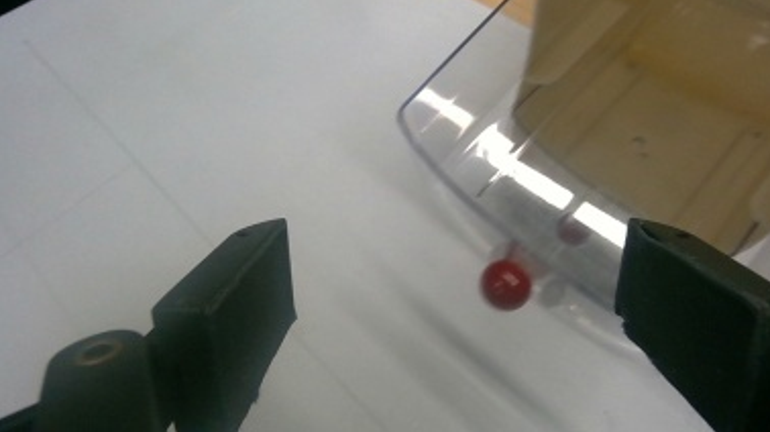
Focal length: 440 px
The physical width of the small red ball seen at column 506, row 286 comes out to 1.6 cm.
